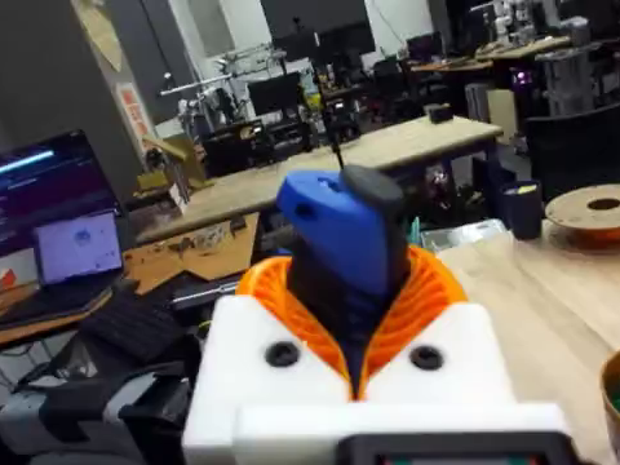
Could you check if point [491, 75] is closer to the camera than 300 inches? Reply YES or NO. YES
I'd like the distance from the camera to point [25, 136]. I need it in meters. 3.196 meters
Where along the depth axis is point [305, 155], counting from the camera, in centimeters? 318.5 centimeters
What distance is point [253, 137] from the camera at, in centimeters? 370.7 centimeters
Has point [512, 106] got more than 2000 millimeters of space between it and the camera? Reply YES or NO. YES
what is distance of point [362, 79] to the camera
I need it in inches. 216.9 inches
